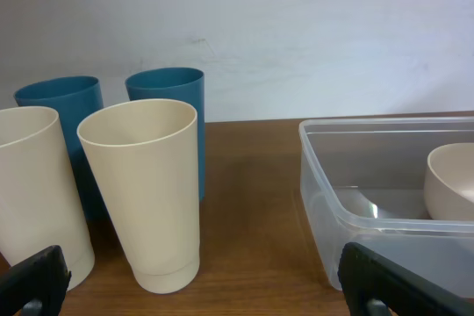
### How far is the blue cup at [69, 95] from my fingertips in cm? Leave out the unit.
25.0

### How far does the container at [364, 158] sit from the gripper fingertips in cm? Leave out the unit.
34.3

### How far in front of the end effector tip, along its axis, is the bowl at [456, 172] in cm? Leave out the unit.
23.0

